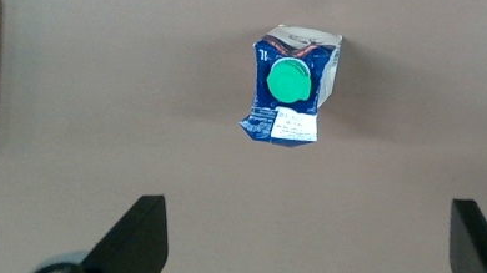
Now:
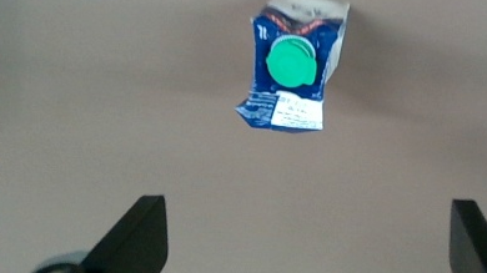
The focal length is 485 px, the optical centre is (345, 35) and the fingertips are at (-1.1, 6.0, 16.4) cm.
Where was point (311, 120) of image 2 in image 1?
[306, 132]
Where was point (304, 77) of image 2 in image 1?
[300, 94]
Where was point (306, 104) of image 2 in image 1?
[302, 118]
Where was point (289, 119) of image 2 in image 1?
[286, 131]
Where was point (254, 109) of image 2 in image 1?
[255, 122]
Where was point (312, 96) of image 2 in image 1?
[308, 111]
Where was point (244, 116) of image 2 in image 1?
[246, 129]
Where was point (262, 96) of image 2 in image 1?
[263, 111]
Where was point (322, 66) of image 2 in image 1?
[316, 84]
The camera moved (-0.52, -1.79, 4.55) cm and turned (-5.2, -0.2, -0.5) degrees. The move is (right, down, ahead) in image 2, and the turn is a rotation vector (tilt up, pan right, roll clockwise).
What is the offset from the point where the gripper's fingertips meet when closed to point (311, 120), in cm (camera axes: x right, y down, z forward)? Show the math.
Same point in image 1: (306, 132)
Lens distortion: small
Without the rotation = (306, 132) rotated by (5.2, 0.2, 0.5) degrees = (308, 87)
Disparity in y = 87 - 120 = -33 px
Pixels from centre = 87 - 35 = 52 px
Depth = (focal length * move down - pixels from centre * move ahead) / disparity = (485 * (-1.79) - 52 * 4.55) / (-33) = (-868.15 - 236.6) / (-33) = -1104.75 / (-33) = 33.5 cm
Right of the camera = (x - centre x) * depth / focal length = (311 - 345) * 33.5 / 485 = -2.3 cm
Down from the camera = (y - centre y) * depth / focal length = (120 - 35) * 33.5 / 485 = 5.9 cm
From the fingertips = (right, down, depth) - fingertips = (-2.3, 5.9, 33.5) - (-1.1, 6.0, 16.4) = (-1.2, -0.1, 17.1) cm
Between the fingers? no
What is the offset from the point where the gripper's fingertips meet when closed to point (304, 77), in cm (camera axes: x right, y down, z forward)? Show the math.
Same point in image 1: (300, 94)
Lens distortion: small
Without the rotation = (300, 94) rotated by (5.2, 0.2, 0.5) degrees = (302, 49)
Disparity in y = 49 - 77 = -28 px
Pixels from centre = 49 - 35 = 14 px
Depth = (focal length * move down - pixels from centre * move ahead) / disparity = (485 * (-1.79) - 14 * 4.55) / (-28) = (-868.15 - 63.7) / (-28) = -931.85 / (-28) = 33.3 cm
Right of the camera = (x - centre x) * depth / focal length = (304 - 345) * 33.3 / 485 = -2.8 cm
Down from the camera = (y - centre y) * depth / focal length = (77 - 35) * 33.3 / 485 = 2.9 cm
From the fingertips = (right, down, depth) - fingertips = (-2.8, 2.9, 33.3) - (-1.1, 6.0, 16.4) = (-1.7, -3.1, 16.9) cm
Between the fingers? no
